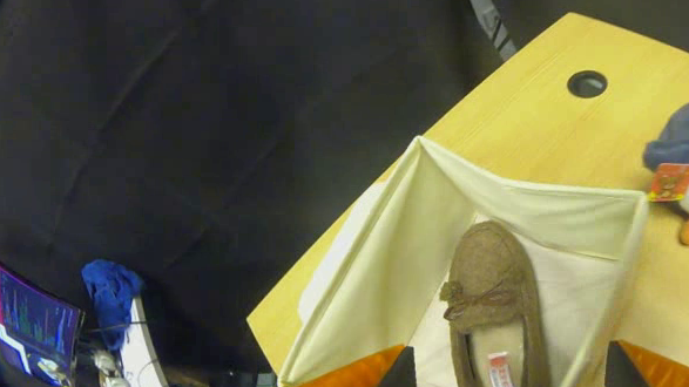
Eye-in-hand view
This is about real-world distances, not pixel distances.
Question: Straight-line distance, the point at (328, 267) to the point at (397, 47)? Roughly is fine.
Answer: 54 centimetres.

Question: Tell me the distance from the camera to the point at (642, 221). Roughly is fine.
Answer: 17 centimetres.

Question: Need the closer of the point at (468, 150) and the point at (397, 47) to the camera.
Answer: The point at (468, 150).

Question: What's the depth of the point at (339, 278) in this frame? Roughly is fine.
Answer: 30 centimetres.

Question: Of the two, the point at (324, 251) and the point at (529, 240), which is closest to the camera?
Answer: The point at (529, 240).

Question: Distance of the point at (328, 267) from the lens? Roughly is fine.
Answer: 54 centimetres.

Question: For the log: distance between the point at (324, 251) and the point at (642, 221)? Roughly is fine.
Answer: 44 centimetres.

